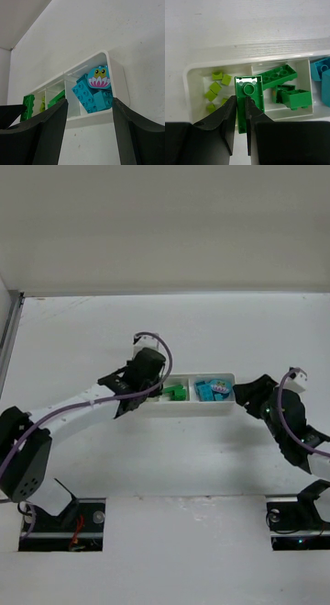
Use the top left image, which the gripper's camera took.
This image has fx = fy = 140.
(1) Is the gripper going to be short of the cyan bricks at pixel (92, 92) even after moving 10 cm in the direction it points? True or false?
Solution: False.
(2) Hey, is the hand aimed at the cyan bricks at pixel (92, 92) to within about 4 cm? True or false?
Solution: False.
